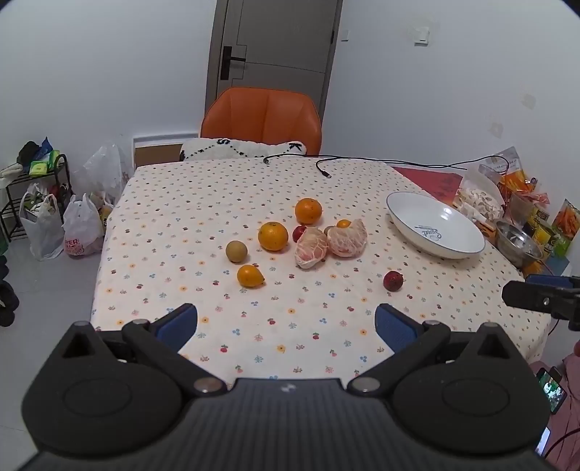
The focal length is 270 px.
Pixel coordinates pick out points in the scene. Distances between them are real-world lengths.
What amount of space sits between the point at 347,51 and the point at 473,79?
1015mm

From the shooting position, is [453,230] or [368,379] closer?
[368,379]

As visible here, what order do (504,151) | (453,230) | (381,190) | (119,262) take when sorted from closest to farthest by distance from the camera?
(119,262), (453,230), (381,190), (504,151)

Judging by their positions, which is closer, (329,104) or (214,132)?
(214,132)

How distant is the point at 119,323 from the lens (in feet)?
0.734

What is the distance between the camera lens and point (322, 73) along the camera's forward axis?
1.707 meters

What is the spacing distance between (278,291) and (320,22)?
201.3 centimetres

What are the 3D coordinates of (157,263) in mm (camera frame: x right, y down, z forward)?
(-162, 26, 305)

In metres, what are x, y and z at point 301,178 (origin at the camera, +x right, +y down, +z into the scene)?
(0.028, -0.142, 0.588)

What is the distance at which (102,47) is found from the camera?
102.7 cm

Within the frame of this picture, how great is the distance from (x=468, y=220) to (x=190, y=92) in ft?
5.579

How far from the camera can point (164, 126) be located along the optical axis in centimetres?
153.7

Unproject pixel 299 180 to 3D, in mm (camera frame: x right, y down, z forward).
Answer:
(25, -133, 576)

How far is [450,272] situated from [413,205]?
0.185 meters

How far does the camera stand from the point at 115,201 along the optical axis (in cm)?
140.0

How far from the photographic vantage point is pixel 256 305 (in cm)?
27.8

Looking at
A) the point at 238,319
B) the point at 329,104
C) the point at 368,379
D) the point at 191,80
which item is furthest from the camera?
the point at 329,104

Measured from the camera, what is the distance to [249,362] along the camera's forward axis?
8.72 inches

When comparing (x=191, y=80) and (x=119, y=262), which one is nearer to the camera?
(x=119, y=262)

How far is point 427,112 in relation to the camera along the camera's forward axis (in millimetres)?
1075

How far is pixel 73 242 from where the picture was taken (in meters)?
1.140

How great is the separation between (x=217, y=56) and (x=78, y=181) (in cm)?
118.0

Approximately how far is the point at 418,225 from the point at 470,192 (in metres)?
0.267
